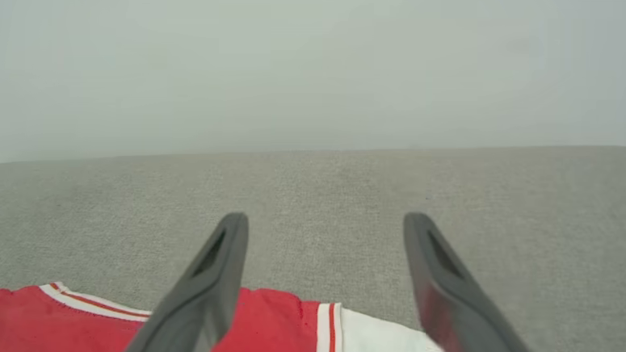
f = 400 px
Give an estimate of the distance between the surface at (564, 265) and the surface at (256, 108). In inches, please. Return JSON.
Answer: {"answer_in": 20}
Depth estimate for the surface at (245, 316), please. In inches, please. Return JSON.
Answer: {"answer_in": 10}
what is distance of the surface at (124, 307) to the camera
In inches, please. Return JSON.
Answer: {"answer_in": 12}
camera-to-surface at (451, 98) minus camera-to-surface at (601, 345)? In inches, please. Return JSON.
Answer: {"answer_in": 15}
